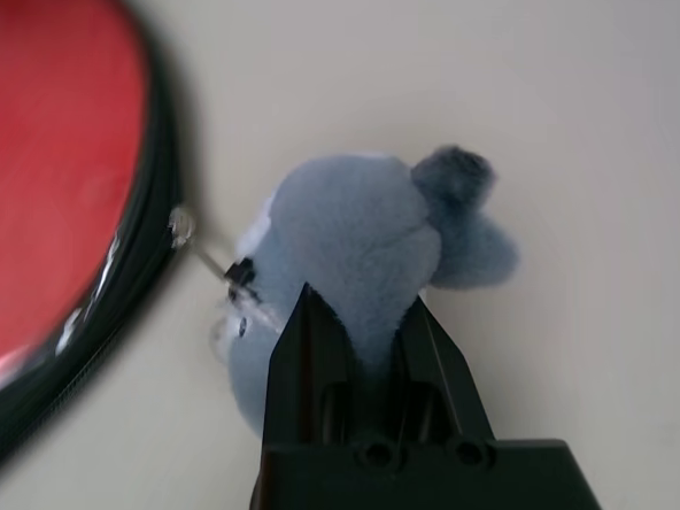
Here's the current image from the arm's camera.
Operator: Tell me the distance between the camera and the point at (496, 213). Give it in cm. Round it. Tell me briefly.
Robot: 19 cm.
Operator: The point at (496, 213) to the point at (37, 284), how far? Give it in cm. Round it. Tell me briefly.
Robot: That's roughly 18 cm.
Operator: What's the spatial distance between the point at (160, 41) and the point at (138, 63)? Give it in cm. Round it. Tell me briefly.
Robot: Somewhere around 1 cm.
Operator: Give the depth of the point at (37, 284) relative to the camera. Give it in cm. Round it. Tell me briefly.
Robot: Estimated at 16 cm.
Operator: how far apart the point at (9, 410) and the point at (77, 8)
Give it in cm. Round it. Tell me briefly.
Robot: I'd say 15 cm.
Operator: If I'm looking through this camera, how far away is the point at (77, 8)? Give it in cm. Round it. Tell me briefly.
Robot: Around 17 cm.
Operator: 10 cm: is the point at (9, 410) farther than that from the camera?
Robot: Yes
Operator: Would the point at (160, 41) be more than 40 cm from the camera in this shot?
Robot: No
